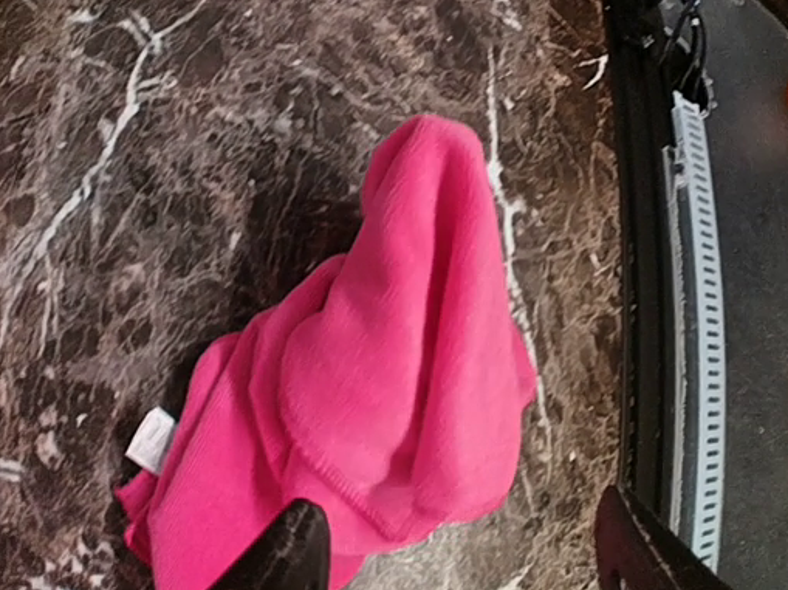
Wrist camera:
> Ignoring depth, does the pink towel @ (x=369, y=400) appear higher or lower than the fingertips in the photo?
Higher.
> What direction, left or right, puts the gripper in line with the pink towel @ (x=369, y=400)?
Left.
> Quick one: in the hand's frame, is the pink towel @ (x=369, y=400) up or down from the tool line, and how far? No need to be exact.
4 cm down.
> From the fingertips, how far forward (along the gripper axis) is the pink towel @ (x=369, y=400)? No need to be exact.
9 cm.
